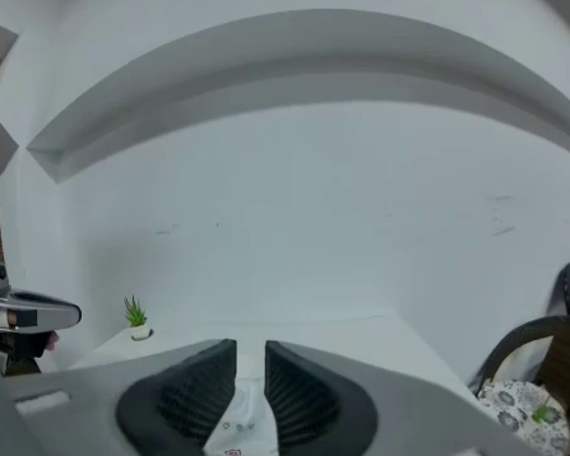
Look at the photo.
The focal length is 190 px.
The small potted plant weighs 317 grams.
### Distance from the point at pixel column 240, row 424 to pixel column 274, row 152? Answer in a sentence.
It comes to 536 mm.

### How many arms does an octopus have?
Eight arms

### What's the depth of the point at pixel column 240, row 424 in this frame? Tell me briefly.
Approximately 162 mm.

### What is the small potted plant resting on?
It is resting on the white table.

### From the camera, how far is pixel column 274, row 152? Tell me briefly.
Around 476 mm.

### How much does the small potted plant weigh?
The small potted plant weighs 317 grams.

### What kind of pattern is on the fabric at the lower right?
A floral pattern

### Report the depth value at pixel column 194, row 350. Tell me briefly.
Roughly 74 mm from the viewpoint.

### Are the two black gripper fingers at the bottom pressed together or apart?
They are apart, with a gap between them.

